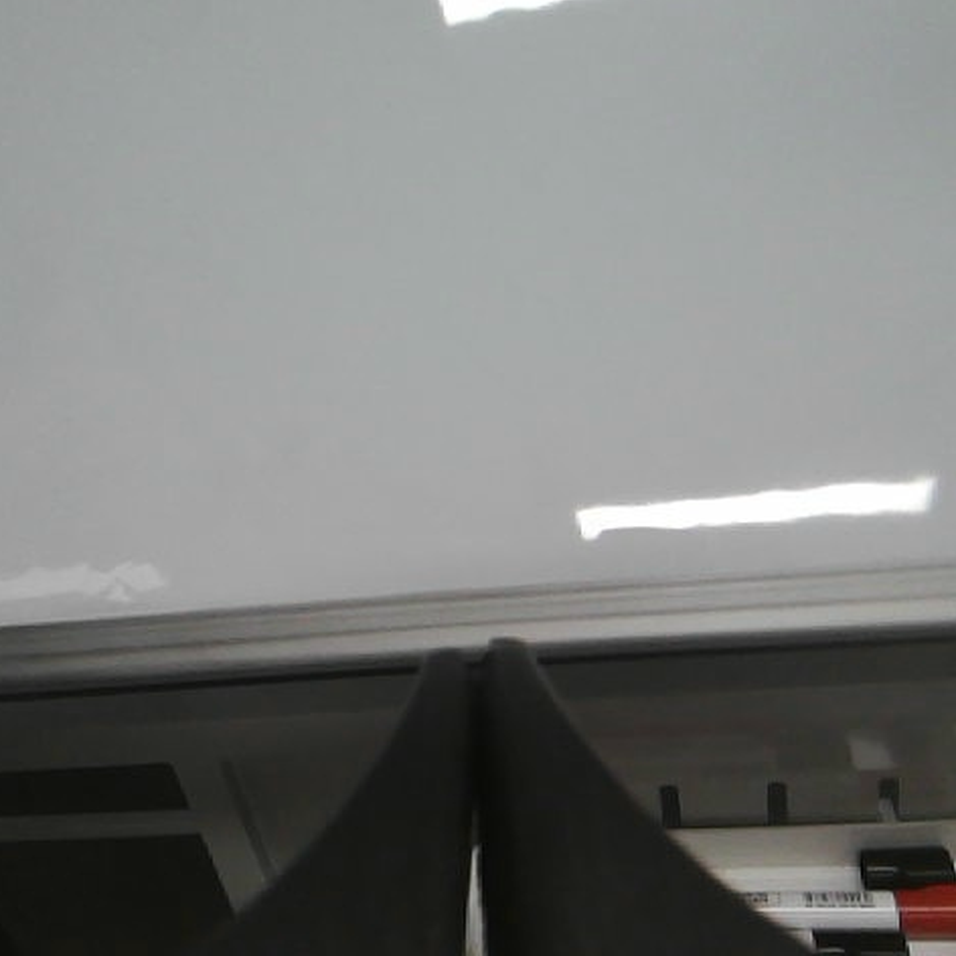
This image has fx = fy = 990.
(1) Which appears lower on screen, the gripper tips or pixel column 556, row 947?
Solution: Pixel column 556, row 947 is lower in the image.
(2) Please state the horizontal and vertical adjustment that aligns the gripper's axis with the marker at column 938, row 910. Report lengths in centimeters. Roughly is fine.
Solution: The gripper should go 16 cm right and 20 cm down.
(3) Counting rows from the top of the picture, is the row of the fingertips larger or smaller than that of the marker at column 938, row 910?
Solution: The row number is smaller for the fingertips.
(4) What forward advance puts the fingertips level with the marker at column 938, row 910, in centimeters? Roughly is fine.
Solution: Around 17 cm to go.
